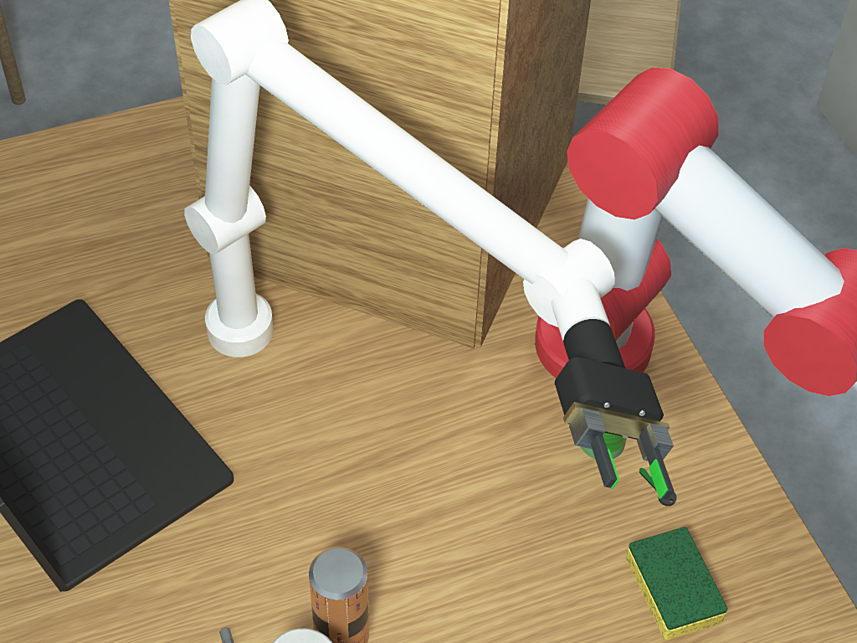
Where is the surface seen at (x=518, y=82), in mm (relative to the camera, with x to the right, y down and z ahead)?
(86, -227, 1389)

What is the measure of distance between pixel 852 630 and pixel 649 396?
15.99 inches

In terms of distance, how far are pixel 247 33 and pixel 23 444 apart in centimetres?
55.5

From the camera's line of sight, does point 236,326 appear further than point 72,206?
No

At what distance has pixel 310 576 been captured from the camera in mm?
1312

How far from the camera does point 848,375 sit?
1389 mm

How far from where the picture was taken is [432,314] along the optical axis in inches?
63.70

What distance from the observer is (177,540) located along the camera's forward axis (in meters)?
1.480

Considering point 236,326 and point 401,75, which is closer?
point 401,75

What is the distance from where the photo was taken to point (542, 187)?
5.583 feet

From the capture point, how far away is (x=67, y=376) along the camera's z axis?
1587 mm

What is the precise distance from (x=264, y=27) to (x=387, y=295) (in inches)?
18.14

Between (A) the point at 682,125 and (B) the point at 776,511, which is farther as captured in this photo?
(B) the point at 776,511

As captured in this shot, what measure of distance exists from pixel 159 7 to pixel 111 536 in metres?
1.920

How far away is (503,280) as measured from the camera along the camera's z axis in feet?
5.395

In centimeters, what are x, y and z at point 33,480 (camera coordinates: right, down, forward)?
(-40.8, 16.3, 150.5)

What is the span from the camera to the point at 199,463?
152.3 centimetres

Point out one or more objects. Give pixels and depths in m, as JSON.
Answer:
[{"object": "can", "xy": [340, 595], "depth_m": 1.300}]
